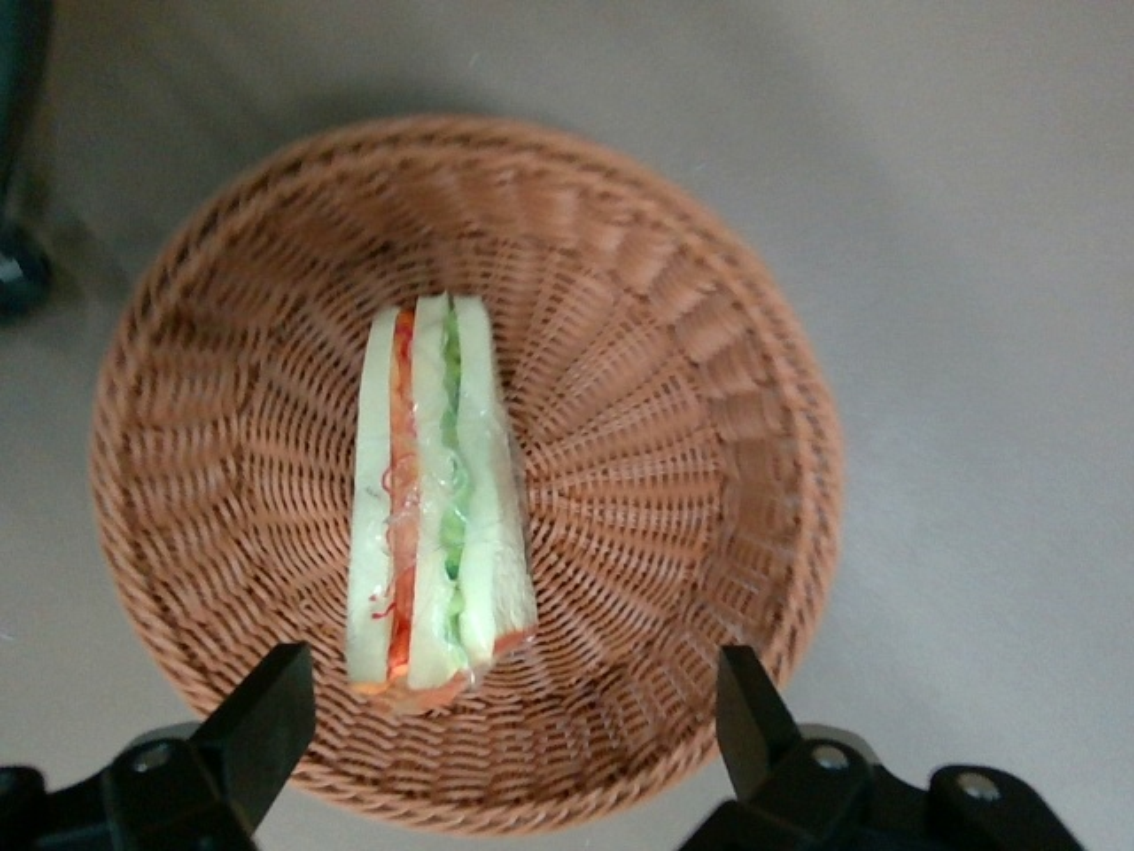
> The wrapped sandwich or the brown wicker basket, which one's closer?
the wrapped sandwich
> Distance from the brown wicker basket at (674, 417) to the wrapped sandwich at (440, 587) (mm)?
132 mm
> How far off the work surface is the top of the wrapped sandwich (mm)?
126 mm
